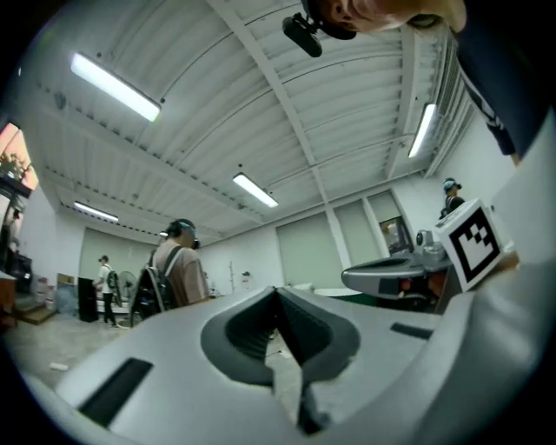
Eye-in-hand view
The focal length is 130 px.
the spot at (276, 187) camera range = 8.8 feet
more distant: the spot at (165, 211) or the spot at (251, 166) = The spot at (165, 211)
the spot at (376, 170) distance from lens = 8.4 feet
the spot at (227, 107) distance from lens = 3.8 feet
the spot at (377, 225) distance from lens = 8.7 feet
the spot at (224, 194) camera distance = 8.5 feet
3D dist the spot at (376, 170) to the spot at (224, 194) = 11.5 feet
